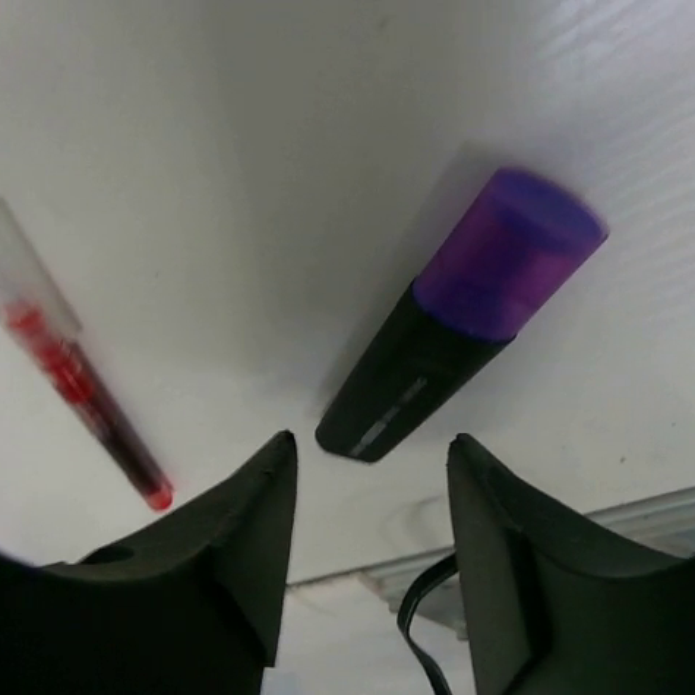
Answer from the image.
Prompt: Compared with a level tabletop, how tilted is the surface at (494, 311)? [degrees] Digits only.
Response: 2

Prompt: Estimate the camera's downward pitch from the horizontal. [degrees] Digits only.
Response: 40

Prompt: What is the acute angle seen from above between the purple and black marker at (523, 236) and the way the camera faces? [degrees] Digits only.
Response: 22

